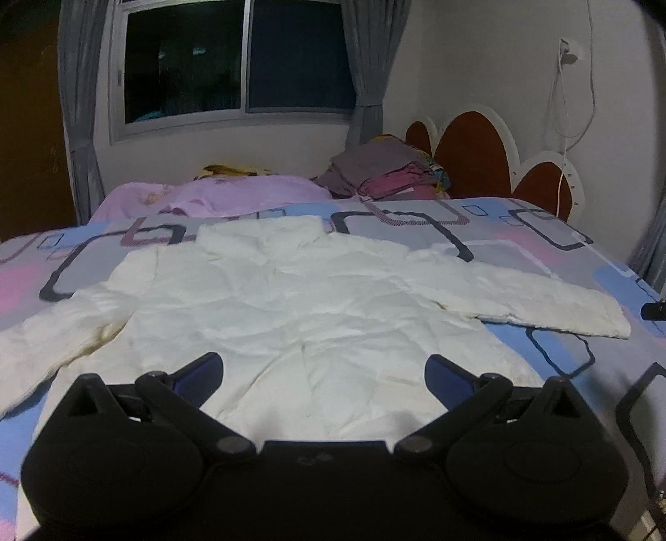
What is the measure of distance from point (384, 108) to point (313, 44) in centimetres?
66.2

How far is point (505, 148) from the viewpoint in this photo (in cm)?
120.0

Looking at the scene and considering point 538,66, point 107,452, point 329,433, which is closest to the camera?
point 107,452

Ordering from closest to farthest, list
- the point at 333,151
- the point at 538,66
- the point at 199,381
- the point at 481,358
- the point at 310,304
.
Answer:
1. the point at 199,381
2. the point at 481,358
3. the point at 310,304
4. the point at 538,66
5. the point at 333,151

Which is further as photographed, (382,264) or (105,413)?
(382,264)

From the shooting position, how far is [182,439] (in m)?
0.06

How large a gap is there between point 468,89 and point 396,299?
1.68 m

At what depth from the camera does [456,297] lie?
0.39 meters

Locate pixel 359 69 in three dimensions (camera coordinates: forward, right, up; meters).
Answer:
(1.618, 0.209, 1.377)

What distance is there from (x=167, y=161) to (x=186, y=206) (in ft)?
4.29

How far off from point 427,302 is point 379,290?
64 millimetres

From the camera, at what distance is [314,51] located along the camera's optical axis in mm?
1575

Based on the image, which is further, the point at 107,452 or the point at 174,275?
the point at 174,275

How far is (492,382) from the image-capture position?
0.09 meters

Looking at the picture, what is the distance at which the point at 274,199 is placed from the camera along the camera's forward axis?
2.701ft

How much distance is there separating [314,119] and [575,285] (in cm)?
181.9

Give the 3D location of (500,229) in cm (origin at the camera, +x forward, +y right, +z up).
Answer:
(67.8, 43.4, 13.8)

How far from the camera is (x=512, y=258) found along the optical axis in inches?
21.81

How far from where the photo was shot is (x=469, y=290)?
410mm

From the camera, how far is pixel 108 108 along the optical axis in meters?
1.29

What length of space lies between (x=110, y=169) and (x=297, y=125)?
1240 millimetres

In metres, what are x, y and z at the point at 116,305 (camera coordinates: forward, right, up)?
(0.326, -0.267, -0.026)

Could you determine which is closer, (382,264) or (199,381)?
(199,381)
